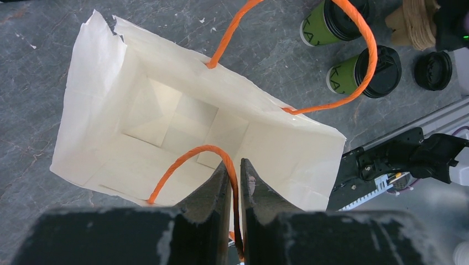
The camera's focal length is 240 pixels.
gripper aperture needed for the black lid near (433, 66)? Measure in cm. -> 9.2 cm
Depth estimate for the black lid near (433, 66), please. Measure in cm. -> 56.6 cm
